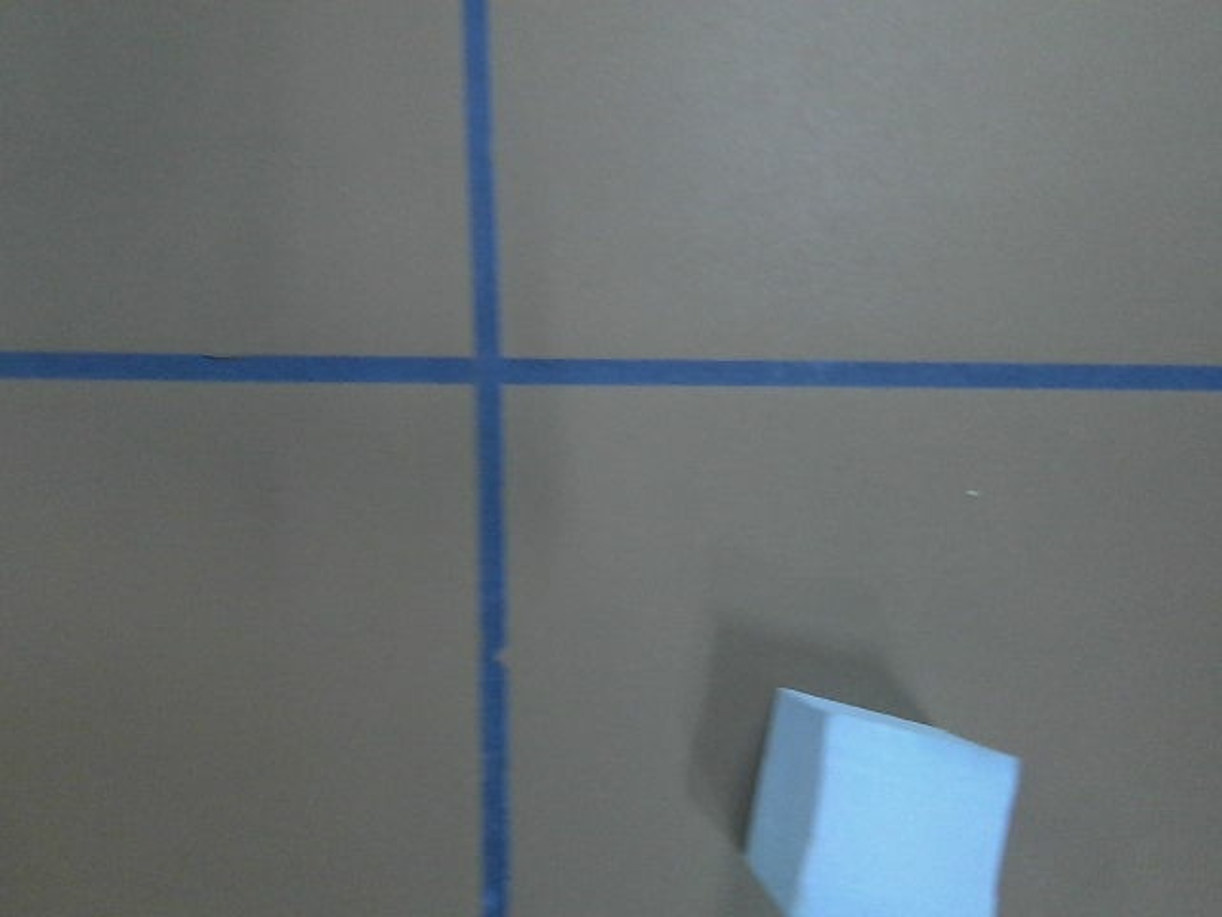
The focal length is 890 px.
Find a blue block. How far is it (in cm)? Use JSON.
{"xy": [881, 820], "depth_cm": 29.4}
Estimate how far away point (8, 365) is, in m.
0.348
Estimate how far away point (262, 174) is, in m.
0.364
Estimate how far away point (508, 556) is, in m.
0.346
